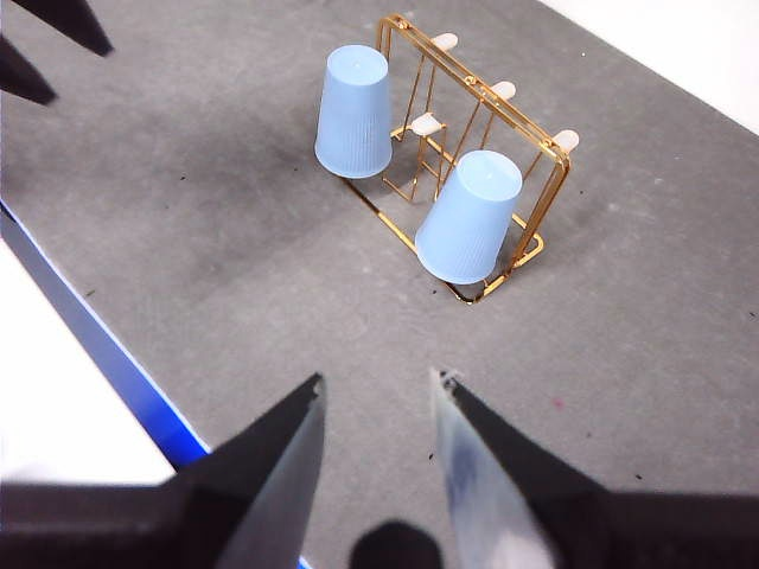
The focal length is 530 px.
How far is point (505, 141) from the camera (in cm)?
66.3
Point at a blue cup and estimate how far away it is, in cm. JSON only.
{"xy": [354, 148], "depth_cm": 50.9}
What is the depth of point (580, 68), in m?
0.751
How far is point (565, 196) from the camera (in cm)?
62.8
